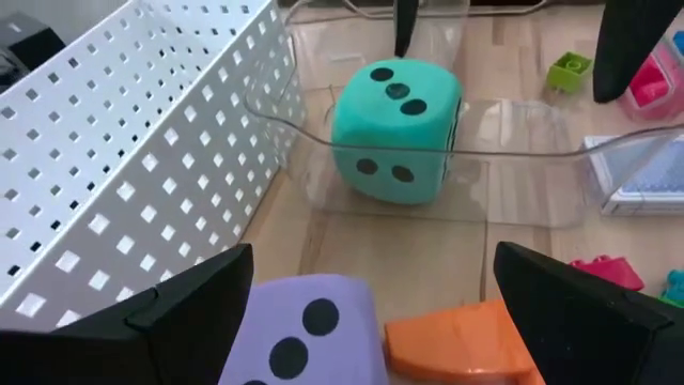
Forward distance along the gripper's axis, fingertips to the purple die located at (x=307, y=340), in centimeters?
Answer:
Approximately 2.3 centimeters.
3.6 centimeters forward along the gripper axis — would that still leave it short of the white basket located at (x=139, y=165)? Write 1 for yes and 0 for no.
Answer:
1
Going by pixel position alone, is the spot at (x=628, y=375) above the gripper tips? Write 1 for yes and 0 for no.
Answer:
0.
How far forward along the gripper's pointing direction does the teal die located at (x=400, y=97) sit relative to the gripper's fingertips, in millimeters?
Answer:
About 149 millimeters.
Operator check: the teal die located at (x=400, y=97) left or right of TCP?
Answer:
Right, as far as I can tell.
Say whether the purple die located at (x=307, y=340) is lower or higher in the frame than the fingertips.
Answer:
The purple die located at (x=307, y=340) is lower in the frame.
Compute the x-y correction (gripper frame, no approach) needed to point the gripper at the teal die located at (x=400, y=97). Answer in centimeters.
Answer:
To line the gripper up with the teal die located at (x=400, y=97) in its own frame, it should move 2.7 centimeters to the right and 3.8 centimeters up.
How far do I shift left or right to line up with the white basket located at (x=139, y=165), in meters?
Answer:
Roughly 0.118 meters to the left for the white basket located at (x=139, y=165).
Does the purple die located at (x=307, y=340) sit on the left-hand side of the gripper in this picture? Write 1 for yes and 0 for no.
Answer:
1
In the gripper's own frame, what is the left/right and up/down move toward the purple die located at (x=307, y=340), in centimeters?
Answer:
The alignment correction needed for the purple die located at (x=307, y=340) in the gripper frame is 2.7 centimeters to the left and 5.5 centimeters down.
